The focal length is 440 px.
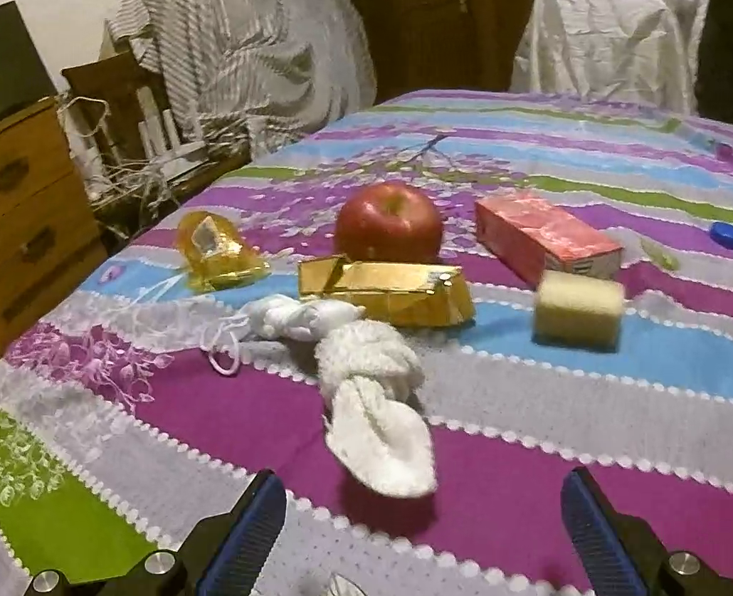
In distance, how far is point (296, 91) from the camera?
151.6 centimetres

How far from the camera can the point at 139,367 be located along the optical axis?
0.243m

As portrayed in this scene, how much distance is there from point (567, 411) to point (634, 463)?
1.62 inches

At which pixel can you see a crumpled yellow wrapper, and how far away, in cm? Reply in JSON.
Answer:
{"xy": [214, 252], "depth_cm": 33.4}

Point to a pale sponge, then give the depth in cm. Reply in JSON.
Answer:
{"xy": [578, 308], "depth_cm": 20.9}

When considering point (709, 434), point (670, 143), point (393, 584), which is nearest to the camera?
point (393, 584)

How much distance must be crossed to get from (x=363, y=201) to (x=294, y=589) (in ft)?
0.794

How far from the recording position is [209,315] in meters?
0.298

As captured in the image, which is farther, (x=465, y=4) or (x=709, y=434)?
(x=465, y=4)

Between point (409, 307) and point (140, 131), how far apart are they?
1.510 metres

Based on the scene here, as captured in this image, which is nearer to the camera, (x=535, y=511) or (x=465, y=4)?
(x=535, y=511)

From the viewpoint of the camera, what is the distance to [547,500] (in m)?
0.140

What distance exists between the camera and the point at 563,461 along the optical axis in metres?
0.154

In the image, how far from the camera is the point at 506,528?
0.440ft

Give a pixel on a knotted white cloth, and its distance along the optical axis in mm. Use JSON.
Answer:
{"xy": [365, 399], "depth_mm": 161}

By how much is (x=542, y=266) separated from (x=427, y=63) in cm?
248.6

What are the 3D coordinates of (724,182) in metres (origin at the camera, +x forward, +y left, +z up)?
(0.416, -0.454, 0.173)

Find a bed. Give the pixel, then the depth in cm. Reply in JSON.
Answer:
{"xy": [566, 441], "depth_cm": 16.3}

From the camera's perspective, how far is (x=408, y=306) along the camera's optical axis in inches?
8.91

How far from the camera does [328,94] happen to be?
1720mm

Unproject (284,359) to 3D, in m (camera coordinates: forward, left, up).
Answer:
(0.236, 0.045, -0.033)

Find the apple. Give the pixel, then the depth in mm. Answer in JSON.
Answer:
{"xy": [390, 221], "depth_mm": 286}

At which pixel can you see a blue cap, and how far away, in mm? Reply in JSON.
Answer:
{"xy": [726, 236], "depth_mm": 292}
